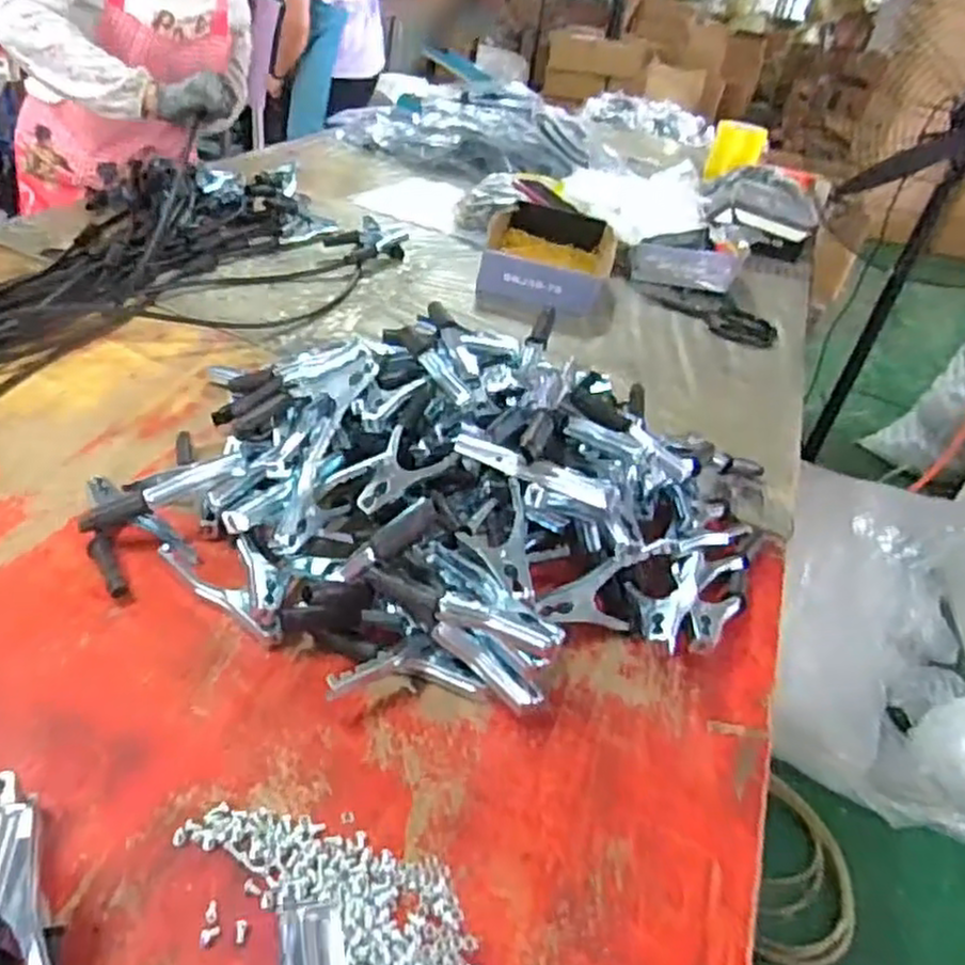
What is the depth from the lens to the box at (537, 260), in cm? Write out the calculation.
Opposite edges: (485, 245), (610, 276)
Actual size parallel to the image plane: about 22.5 cm
Size in pixels = sqrt((610 - 485)^2 + (276 - 245)^2) = 129 px
Focal length: about 760 px
Depth = focal length * actual size / size in pixels = 760 * 22.5 / 129 = 132.6 cm
